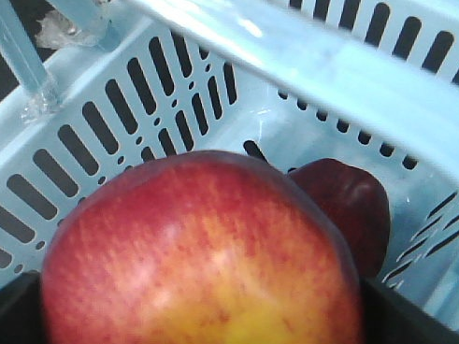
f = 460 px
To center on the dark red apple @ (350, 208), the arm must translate right.
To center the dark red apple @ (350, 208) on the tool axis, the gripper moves 7.9 cm to the right and 2.4 cm down.
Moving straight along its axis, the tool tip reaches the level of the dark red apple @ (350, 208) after 12.3 cm.
